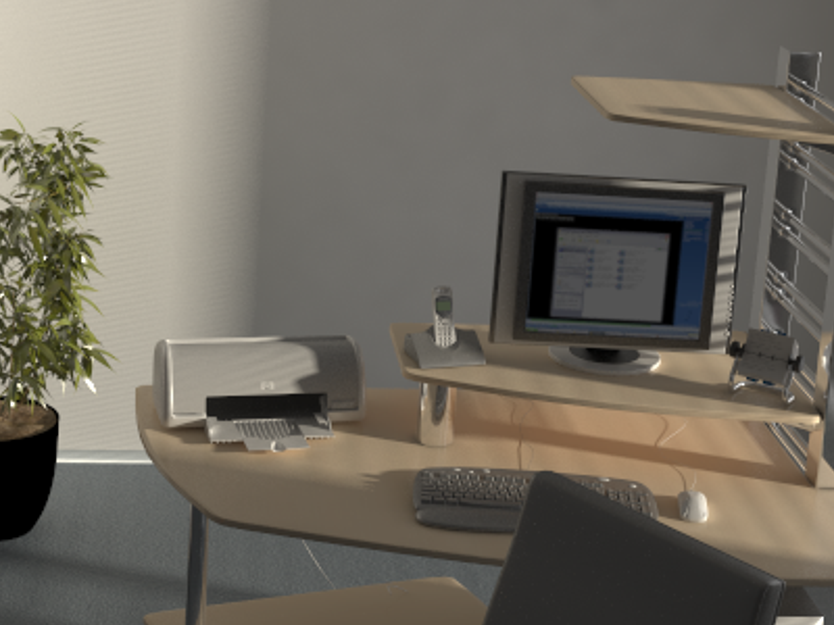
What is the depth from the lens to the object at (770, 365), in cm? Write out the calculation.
Edges: (787, 334), (788, 404)
Actual size parallel to the image plane: about 14.7 cm
Size in pixels = sqrt((788 - 787)^2 + (404 - 334)^2) = 70 px
Focal length: about 1850 px
Distance from the camera = focal length * actual size / size in pixels = 1850 * 14.7 / 70 = 388.5 cm
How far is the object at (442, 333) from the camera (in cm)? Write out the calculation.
Edges: (445, 285), (445, 368)
Actual size parallel to the image plane: about 17.6 cm
Size in pixels = 368 - 285 = 83 px
Distance from the camera = focal length * actual size / size in pixels = 1850 * 17.6 / 83 = 392.3 cm
